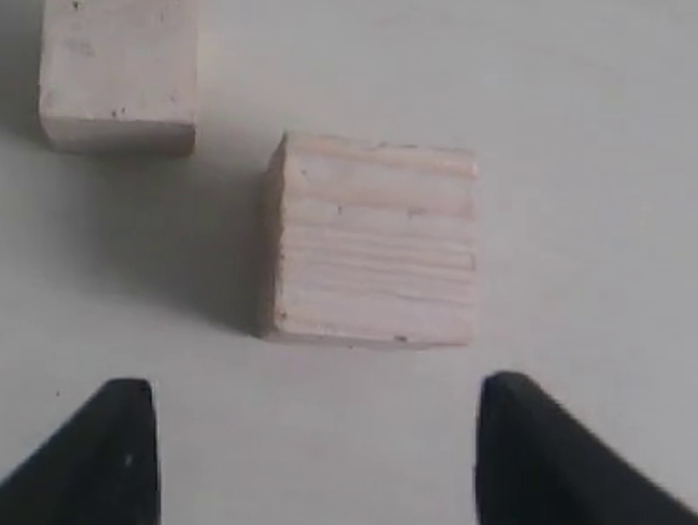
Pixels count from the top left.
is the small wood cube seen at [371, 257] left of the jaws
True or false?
false

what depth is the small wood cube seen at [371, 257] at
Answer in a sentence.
The distance from the camera to the small wood cube seen at [371, 257] is 218 millimetres.

